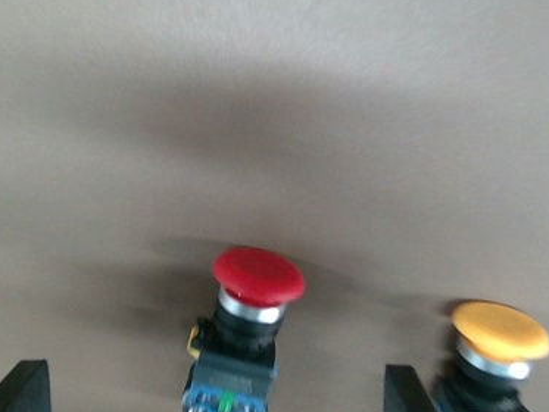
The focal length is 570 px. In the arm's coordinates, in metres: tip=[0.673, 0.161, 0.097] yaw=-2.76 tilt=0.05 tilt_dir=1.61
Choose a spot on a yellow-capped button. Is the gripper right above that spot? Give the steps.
Yellow-capped button: at (502, 334)
Where the gripper would land: (234, 293)
Offset right in the image ≈ 0.112 m
Offset up in the image ≈ -0.022 m
Image right, in the arm's axes = (cos(yaw), sin(yaw)) = (cos(-2.76), sin(-2.76)) = (-0.928, -0.372)
Image up, in the arm's axes = (-sin(yaw), cos(yaw)) = (0.372, -0.928)
Move = offset right * image right + offset up * image up = 0.112 * (-0.928, -0.372) + (-0.022) * (0.372, -0.928) = (-0.112, -0.021) m
New position = tip + move = (0.673, 0.161) + (-0.112, -0.021) = (0.561, 0.140) m
Distance to move = sqrt((-0.112)^2 + (-0.021)^2) = 0.114 m
Lined up (within 0.02 m)? 0.114 >= 0.02, so no
